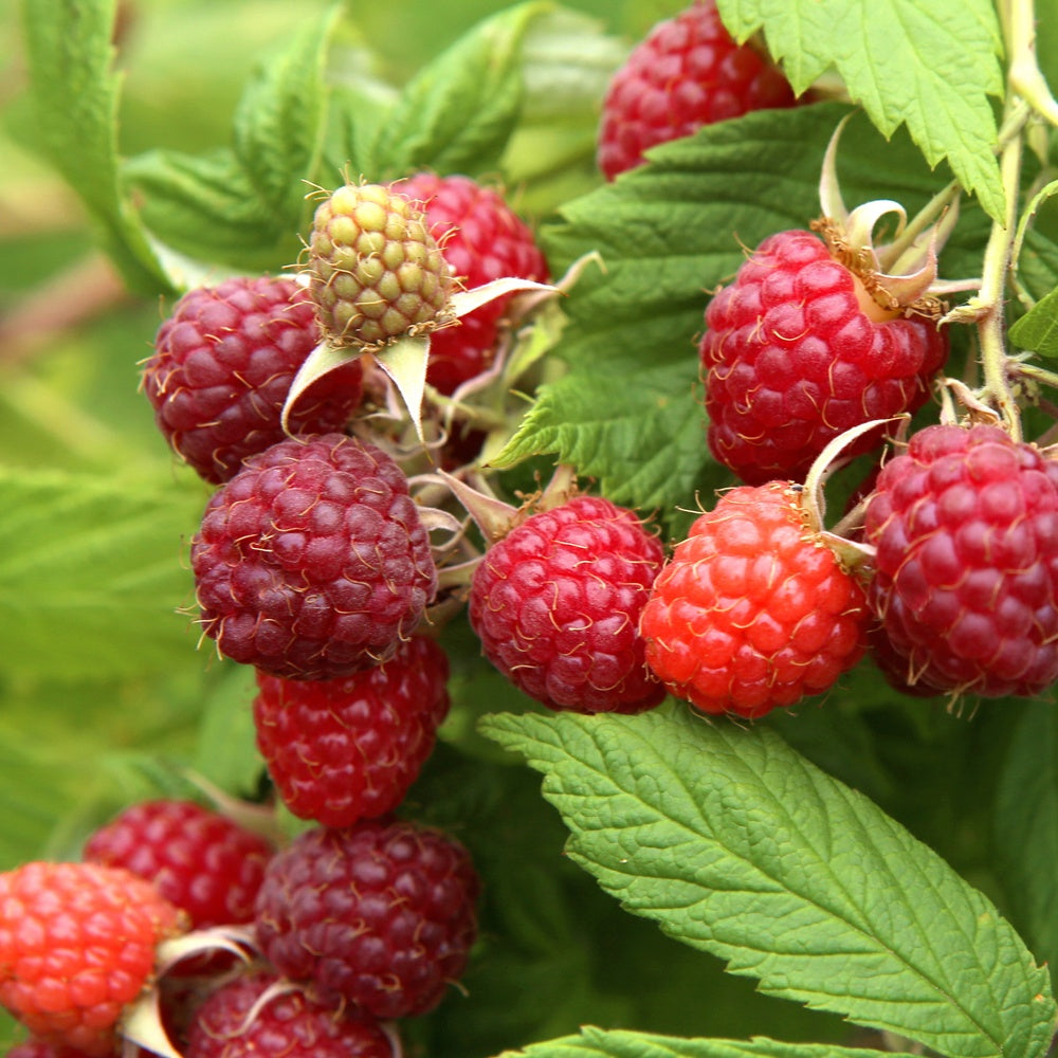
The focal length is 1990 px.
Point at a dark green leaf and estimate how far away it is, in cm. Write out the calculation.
Location: (675, 277)
Edges: (506, 463), (840, 108)
Span in the image = sqrt((840 - 506)^2 + (463 - 108)^2) = 487 px
Actual span ≈ 4.6 cm
Distance = focal length * actual span / span in the image = 1990 * 4.6 / 487 = 18.8 cm
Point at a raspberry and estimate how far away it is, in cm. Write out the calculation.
Location: (805, 360)
Edges: (710, 432), (879, 309)
Span in the image = sqrt((879 - 710)^2 + (432 - 309)^2) = 209 px
Actual span ≈ 1.8 cm
Distance = focal length * actual span / span in the image = 1990 * 1.8 / 209 = 17.1 cm
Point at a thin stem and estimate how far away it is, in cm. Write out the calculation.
Location: (997, 290)
Edges: (1009, 138), (1011, 436)
Span in the image = sqrt((1011 - 1009)^2 + (436 - 138)^2) = 298 px
Actual span ≈ 2.4 cm
Distance = focal length * actual span / span in the image = 1990 * 2.4 / 298 = 16.0 cm
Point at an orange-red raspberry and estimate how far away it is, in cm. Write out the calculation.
Location: (752, 608)
Edges: (706, 710), (801, 494)
Span in the image = sqrt((801 - 706)^2 + (710 - 494)^2) = 236 px
Actual span ≈ 1.9 cm
Distance = focal length * actual span / span in the image = 1990 * 1.9 / 236 = 16.0 cm
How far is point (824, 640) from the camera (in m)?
0.16
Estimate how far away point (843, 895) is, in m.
0.16
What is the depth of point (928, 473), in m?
0.15
